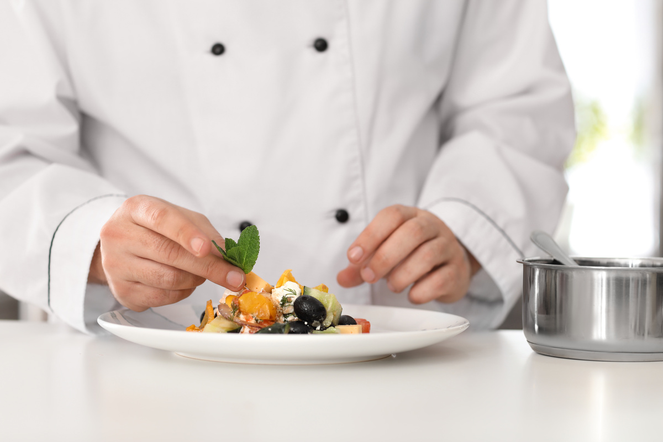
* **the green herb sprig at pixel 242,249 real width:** 1.3 inches
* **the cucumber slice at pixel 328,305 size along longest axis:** 1.4 inches
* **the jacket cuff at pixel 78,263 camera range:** 31.1 inches
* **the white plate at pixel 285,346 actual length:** 9.7 inches
